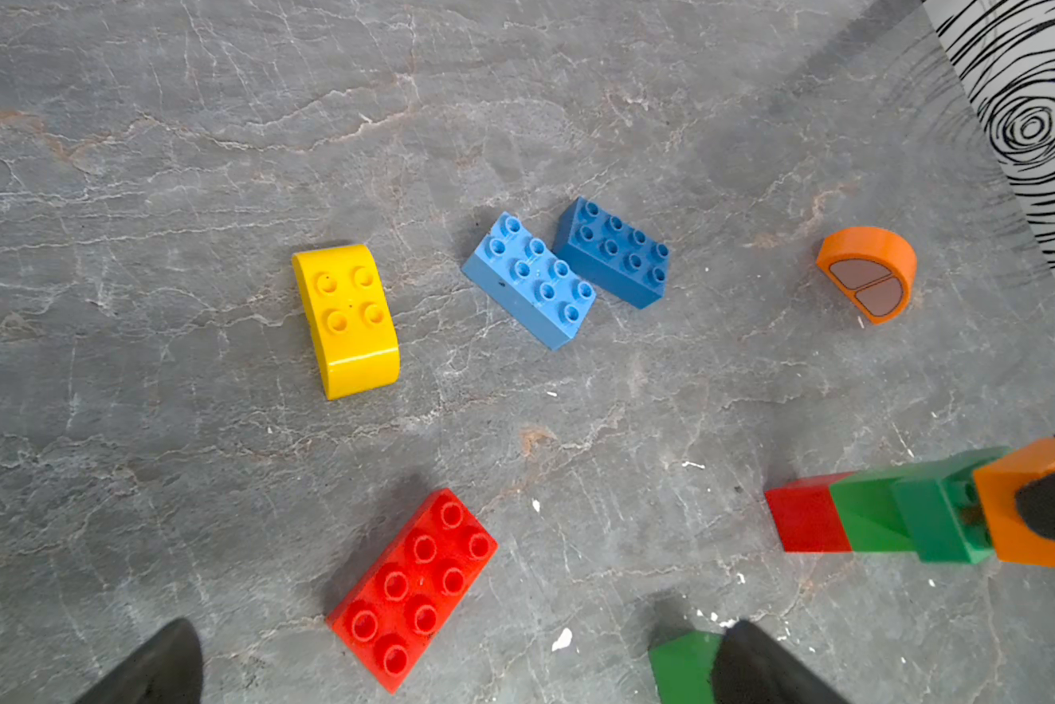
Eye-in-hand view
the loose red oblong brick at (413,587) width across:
3 cm.
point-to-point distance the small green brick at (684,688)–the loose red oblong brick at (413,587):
13 cm.
